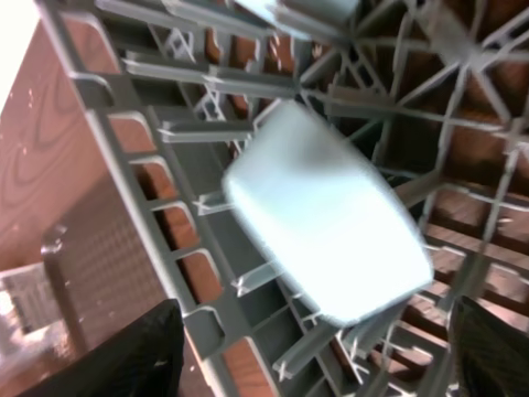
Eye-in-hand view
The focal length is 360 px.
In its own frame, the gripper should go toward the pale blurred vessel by 0.2 cm right and 0.1 cm up.
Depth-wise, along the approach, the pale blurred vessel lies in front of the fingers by 5.4 cm.
